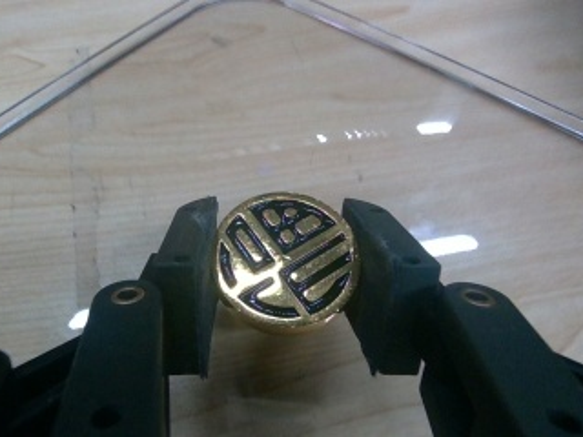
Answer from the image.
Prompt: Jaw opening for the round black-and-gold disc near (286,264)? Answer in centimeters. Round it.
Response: 3 cm

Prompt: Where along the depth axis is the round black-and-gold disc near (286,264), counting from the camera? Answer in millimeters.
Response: 85 mm

